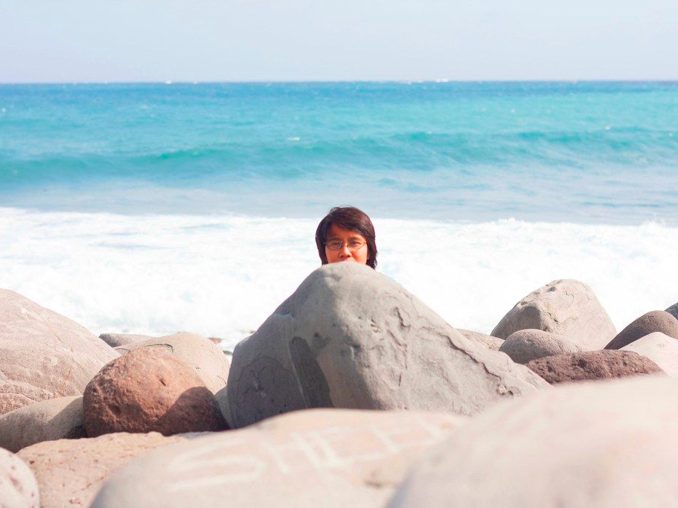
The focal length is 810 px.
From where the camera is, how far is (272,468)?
69.7 inches

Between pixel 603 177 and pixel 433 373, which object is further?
pixel 603 177

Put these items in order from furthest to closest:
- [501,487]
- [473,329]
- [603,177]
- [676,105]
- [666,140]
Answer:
1. [676,105]
2. [666,140]
3. [603,177]
4. [473,329]
5. [501,487]

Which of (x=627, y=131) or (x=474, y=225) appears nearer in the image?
(x=474, y=225)

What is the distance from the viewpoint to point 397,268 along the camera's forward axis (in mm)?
9243

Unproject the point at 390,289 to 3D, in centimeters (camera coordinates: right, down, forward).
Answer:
(19, 13, 297)

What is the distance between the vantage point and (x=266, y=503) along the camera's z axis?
5.55 feet

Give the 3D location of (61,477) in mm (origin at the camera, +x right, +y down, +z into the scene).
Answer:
(-929, 748, 2722)

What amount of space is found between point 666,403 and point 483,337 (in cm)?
378

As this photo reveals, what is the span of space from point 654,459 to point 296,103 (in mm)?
48907

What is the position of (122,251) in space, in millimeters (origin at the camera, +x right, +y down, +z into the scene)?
(-2783, -29, 10439)

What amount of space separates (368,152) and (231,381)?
1949cm

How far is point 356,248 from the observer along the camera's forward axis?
4394mm

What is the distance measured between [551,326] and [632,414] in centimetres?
427

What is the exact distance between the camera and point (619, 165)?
69.2 ft

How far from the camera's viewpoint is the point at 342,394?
2.84 meters

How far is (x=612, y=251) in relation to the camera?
9.88 meters

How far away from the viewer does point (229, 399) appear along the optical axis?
3.25 meters

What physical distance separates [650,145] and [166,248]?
1813cm

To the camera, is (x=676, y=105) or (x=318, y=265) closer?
(x=318, y=265)

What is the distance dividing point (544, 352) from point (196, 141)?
21.8 metres

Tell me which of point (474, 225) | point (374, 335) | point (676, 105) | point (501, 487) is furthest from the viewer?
point (676, 105)

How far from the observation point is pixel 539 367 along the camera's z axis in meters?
3.75
